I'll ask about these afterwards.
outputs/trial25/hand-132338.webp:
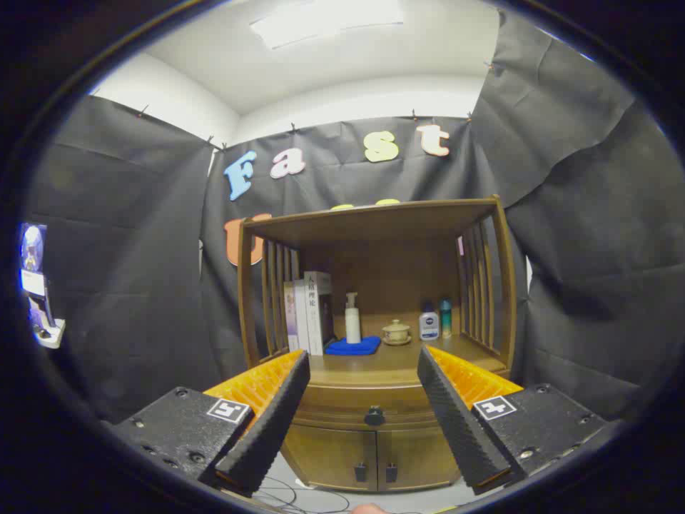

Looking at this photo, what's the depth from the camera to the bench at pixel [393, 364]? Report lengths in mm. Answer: 473 mm
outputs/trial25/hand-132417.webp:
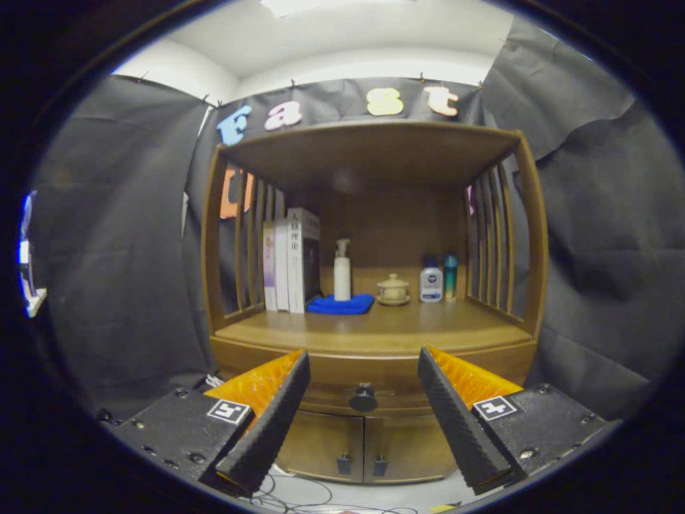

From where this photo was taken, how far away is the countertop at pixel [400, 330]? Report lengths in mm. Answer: 380 mm
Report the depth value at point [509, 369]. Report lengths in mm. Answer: 238 mm
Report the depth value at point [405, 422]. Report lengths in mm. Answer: 257 mm
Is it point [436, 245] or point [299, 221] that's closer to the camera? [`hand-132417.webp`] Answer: point [299, 221]
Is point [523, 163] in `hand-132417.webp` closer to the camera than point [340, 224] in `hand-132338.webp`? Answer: yes
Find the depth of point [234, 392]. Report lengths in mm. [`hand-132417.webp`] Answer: 81 mm
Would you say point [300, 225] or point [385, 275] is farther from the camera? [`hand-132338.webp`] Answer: point [385, 275]
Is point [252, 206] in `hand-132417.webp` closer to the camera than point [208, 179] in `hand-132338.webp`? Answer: yes
